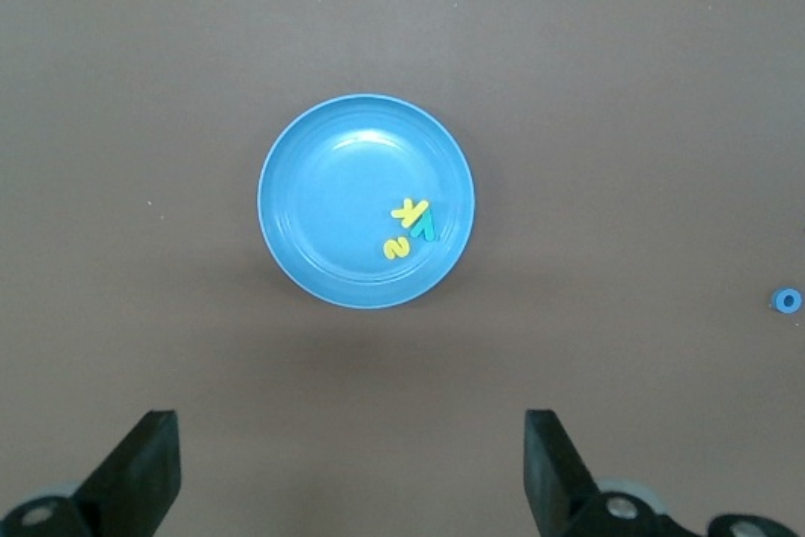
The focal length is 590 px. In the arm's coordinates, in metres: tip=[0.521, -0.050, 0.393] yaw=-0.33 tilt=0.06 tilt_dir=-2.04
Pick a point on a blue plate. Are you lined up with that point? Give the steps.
Blue plate: at (332, 179)
Spot straight below the gripper: (383, 206)
Gap right in the picture ≈ -0.047 m
Gap up in the picture ≈ 0.026 m
Picture right, in the arm's axes = (cos(yaw), sin(yaw)) = (cos(-0.33), sin(-0.33)) = (0.946, -0.324)
Picture up, in the arm's axes = (-sin(yaw), cos(yaw)) = (0.324, 0.946)
Move = gap right * picture right + gap up * picture up = -0.047 * (0.946, -0.324) + 0.026 * (0.324, 0.946) = (-0.036, 0.040) m
New position = tip + move = (0.521, -0.050) + (-0.036, 0.040) = (0.485, -0.010) m
Length of the move = sqrt((-0.036)^2 + 0.040^2) = 0.054 m
Lined up (within 0.02 m)? 0.054 >= 0.02, so no
